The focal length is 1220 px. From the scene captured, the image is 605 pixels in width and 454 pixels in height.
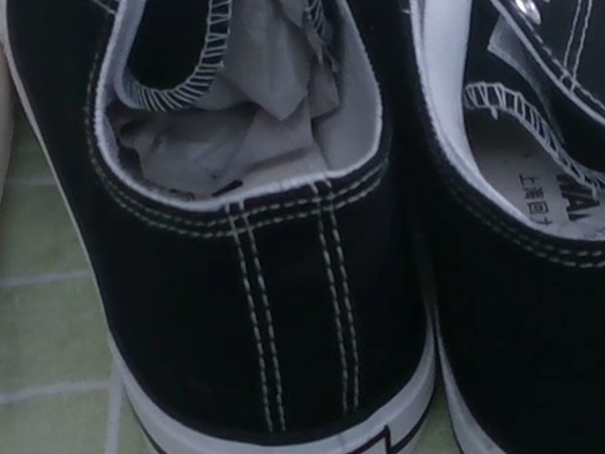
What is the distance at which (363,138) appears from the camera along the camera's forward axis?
24.7cm

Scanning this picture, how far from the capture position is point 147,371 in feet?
0.831

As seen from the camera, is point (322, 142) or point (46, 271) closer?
point (322, 142)

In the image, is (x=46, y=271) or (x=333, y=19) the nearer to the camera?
(x=333, y=19)

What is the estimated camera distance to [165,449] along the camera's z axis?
270 mm

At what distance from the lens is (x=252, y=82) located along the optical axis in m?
0.277

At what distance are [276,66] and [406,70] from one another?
0.033 meters

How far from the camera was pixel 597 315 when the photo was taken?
0.212 metres

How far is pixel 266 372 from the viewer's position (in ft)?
0.789

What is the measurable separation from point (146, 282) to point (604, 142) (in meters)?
0.092

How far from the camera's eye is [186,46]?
0.275 m

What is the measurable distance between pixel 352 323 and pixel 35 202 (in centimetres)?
16.4

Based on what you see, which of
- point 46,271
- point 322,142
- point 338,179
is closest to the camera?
point 338,179

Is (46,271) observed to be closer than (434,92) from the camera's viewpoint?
No

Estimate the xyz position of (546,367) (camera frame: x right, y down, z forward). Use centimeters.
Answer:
(4.5, 2.6, 22.3)

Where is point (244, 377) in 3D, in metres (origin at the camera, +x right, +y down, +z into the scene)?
(-0.011, 0.030, 0.242)

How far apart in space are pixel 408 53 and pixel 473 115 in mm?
18

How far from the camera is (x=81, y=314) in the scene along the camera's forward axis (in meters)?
0.333

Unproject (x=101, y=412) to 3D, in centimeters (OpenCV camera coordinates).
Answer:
(-5.0, 4.6, 30.6)

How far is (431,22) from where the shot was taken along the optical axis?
0.248m

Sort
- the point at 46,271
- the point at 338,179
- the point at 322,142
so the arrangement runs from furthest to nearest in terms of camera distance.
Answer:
1. the point at 46,271
2. the point at 322,142
3. the point at 338,179

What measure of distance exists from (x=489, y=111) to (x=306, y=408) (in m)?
0.071

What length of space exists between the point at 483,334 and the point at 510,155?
40 millimetres
